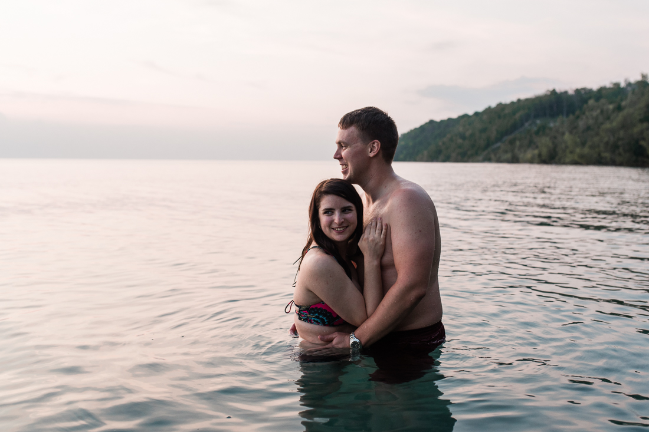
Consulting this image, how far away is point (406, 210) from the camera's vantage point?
15.5 ft

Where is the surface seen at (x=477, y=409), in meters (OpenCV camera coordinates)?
(1.50, 1.91, 4.70)

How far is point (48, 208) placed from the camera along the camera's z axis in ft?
85.8

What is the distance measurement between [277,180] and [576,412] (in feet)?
213

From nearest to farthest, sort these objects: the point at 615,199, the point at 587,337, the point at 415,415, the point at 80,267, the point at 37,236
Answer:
1. the point at 415,415
2. the point at 587,337
3. the point at 80,267
4. the point at 37,236
5. the point at 615,199

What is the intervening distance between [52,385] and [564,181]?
57.3 m

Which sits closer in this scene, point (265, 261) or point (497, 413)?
point (497, 413)

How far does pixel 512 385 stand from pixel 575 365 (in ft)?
3.80

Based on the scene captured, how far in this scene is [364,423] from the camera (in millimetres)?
4324

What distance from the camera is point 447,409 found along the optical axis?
467 cm

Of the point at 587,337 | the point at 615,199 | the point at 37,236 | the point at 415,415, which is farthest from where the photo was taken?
the point at 615,199

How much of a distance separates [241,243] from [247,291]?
650 centimetres

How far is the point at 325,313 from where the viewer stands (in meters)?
5.28

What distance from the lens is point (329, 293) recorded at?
4.92 meters

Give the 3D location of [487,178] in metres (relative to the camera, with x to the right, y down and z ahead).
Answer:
(23.08, -5.34, 67.44)

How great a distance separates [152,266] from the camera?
1254 cm

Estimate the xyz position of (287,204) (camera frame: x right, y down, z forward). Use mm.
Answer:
(-2510, -790, 31938)

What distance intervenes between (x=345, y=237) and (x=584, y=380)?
124 inches

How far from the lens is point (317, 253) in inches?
198

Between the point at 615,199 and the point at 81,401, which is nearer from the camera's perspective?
the point at 81,401

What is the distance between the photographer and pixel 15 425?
4.55 meters

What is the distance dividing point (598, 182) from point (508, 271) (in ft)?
150
